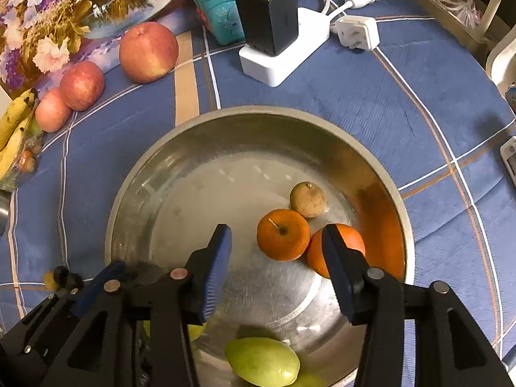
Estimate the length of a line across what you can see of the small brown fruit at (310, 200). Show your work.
Actual size ≈ 2.7 cm
Opposite edges: (292, 188), (324, 210)
Size in the image = √((324 - 292)² + (210 - 188)²) = 39 px
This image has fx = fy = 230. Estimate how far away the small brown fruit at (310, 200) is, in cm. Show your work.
Depth = focal length · actual size / size in the image = 230 · 2.7 / 39 = 15.9 cm
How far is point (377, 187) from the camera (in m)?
0.150
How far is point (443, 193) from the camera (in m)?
0.166
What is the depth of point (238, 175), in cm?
18.9
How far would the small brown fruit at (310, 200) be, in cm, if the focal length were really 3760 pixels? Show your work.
Depth = focal length · actual size / size in the image = 3760 · 2.7 / 39 = 260.3 cm
